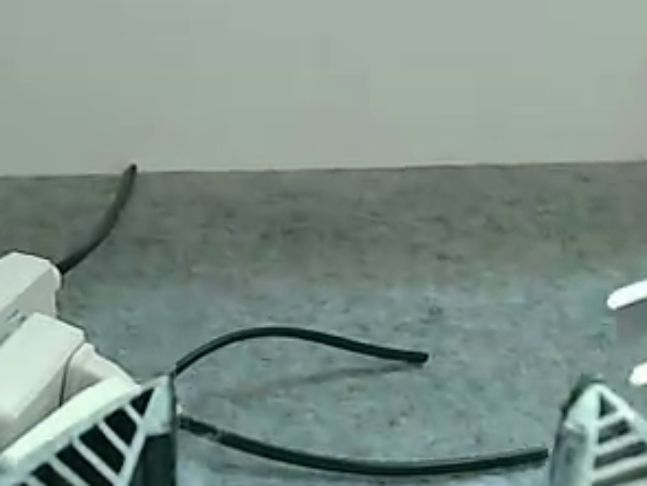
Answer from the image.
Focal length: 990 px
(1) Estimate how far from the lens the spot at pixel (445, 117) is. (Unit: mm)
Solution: 540 mm
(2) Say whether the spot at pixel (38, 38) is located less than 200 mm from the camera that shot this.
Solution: No
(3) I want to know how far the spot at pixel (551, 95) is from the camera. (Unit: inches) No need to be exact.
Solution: 22 in
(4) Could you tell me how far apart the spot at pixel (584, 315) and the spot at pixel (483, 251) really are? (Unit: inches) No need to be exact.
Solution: 2 in
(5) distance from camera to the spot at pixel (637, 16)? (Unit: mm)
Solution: 554 mm
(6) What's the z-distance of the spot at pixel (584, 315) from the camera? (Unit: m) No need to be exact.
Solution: 0.44 m
